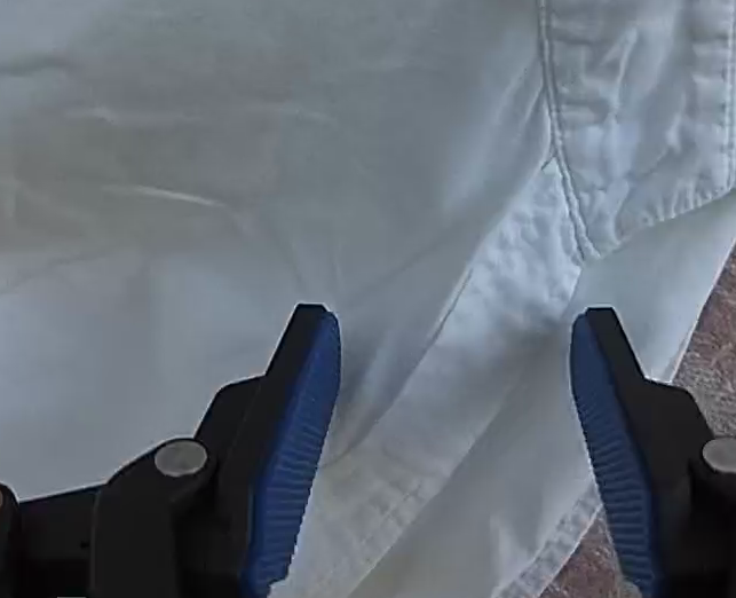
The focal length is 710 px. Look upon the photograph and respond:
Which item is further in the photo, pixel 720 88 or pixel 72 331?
pixel 72 331

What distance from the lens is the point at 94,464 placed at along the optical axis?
165mm

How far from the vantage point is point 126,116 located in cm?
13.0

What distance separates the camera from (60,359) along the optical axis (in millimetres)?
163

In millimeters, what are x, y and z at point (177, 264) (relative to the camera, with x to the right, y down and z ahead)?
(-41, -6, 150)

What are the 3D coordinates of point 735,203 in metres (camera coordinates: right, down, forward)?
(0.069, -0.016, 0.119)

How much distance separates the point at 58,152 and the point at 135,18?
0.038 metres

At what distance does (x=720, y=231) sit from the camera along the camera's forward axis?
0.120m

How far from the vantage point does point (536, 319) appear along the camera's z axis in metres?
0.129

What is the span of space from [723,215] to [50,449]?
0.166 m

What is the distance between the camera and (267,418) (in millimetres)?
92

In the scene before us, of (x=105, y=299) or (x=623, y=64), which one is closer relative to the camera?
(x=623, y=64)

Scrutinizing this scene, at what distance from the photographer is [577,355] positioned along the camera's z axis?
11.3cm

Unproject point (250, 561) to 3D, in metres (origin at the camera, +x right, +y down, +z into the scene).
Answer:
(-0.013, 0.028, 0.071)

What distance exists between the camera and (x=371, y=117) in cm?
12.5

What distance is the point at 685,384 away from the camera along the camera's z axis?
0.144 m

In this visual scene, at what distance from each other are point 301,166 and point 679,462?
88 mm

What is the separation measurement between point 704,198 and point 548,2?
0.046 meters

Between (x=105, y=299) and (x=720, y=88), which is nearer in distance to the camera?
(x=720, y=88)

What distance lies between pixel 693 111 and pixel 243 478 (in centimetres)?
9.5

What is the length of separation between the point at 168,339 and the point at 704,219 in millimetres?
114
